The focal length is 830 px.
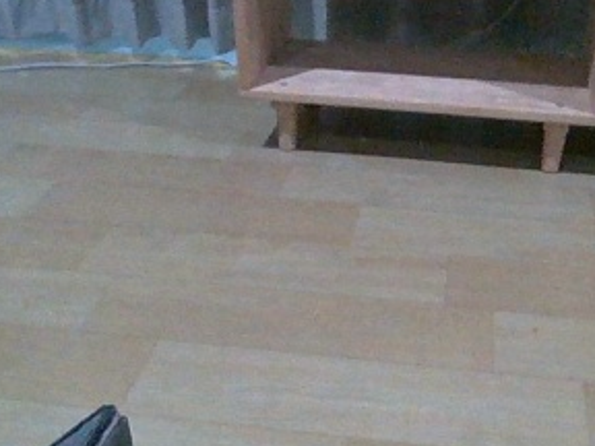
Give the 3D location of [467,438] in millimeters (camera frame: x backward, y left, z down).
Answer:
(-821, -174, 221)

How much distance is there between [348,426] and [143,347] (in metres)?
0.27

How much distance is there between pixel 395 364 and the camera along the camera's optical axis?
0.93m

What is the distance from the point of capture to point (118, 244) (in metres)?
1.19

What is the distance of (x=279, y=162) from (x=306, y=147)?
0.09 metres

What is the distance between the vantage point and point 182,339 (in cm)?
98.3

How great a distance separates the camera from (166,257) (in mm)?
1152

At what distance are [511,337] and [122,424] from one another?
0.91 metres

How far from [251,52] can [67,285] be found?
524 mm

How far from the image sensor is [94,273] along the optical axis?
1122 millimetres

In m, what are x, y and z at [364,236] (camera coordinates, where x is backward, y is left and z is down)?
(-1.178, -0.097, 0.020)

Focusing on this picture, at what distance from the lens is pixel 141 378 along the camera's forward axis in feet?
3.04

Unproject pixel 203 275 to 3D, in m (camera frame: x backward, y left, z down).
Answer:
(-1.104, 0.122, 0.070)

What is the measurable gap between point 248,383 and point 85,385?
0.18 m

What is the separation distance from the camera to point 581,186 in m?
1.30

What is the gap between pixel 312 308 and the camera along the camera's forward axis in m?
1.03

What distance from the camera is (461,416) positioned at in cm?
84.8
